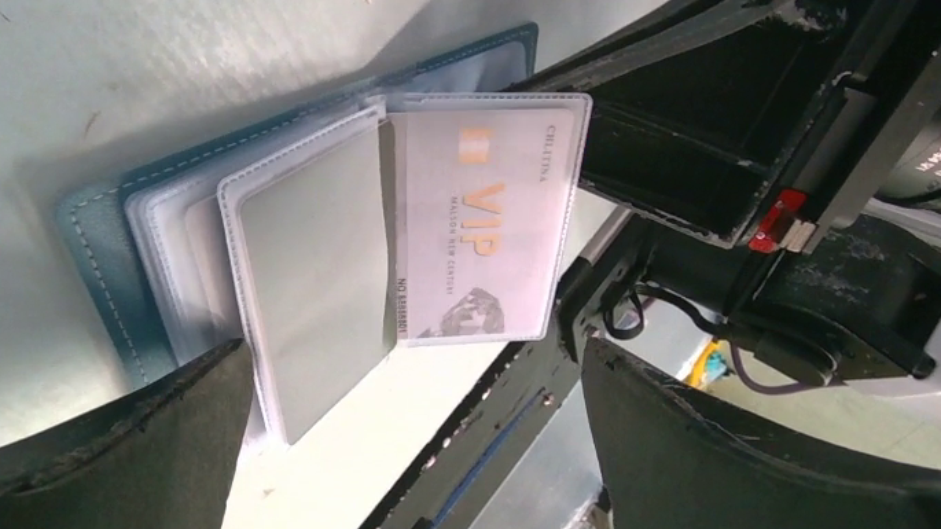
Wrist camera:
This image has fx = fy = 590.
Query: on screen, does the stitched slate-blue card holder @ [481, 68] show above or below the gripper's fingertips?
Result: above
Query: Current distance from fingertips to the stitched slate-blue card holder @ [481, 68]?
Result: 96 mm
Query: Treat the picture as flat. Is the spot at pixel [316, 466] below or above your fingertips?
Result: below
